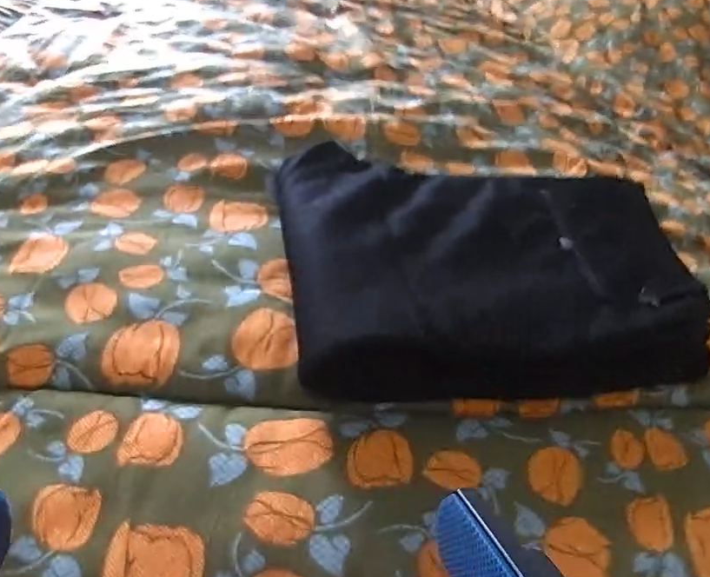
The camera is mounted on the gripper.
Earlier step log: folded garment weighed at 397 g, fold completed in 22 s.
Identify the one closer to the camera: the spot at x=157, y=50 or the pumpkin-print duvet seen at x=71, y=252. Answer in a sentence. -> The closer one is the pumpkin-print duvet seen at x=71, y=252.
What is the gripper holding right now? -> Nothing
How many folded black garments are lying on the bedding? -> There is one folded black garment.
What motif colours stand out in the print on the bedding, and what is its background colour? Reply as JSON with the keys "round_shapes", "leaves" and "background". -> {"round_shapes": "orange", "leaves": "blue-grey", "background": "olive green"}
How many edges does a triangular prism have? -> Nine edges
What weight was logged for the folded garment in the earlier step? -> The garment's logged weight was 397 g.
